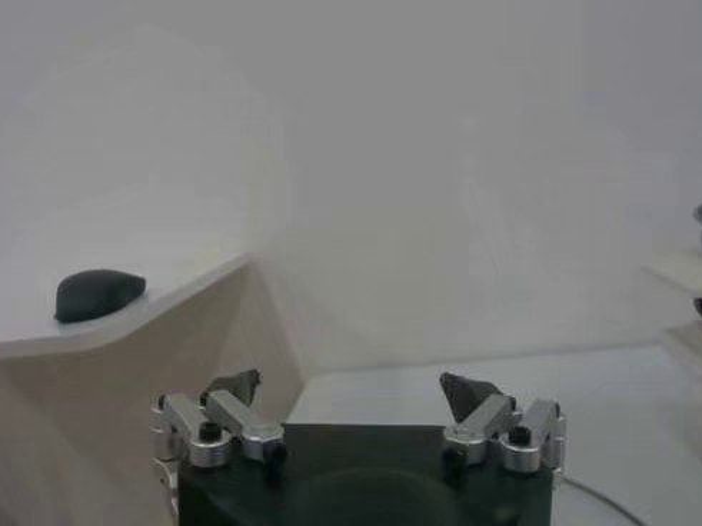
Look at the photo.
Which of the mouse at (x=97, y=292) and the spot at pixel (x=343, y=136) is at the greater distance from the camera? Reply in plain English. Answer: The spot at pixel (x=343, y=136) is further.
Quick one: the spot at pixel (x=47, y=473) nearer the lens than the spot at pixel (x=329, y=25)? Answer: No.
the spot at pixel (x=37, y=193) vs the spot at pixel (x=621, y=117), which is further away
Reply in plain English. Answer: The spot at pixel (x=37, y=193), it's more distant.
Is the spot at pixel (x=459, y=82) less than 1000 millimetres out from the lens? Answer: Yes.
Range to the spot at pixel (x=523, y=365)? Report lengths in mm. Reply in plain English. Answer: Depth: 641 millimetres.
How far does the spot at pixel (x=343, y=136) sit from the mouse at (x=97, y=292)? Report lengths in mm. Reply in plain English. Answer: They're about 367 millimetres apart.
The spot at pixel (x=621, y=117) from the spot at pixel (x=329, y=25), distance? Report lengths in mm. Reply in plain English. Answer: I get 383 millimetres.
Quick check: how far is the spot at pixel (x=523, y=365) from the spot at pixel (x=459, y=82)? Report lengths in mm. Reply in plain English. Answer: It comes to 381 millimetres.
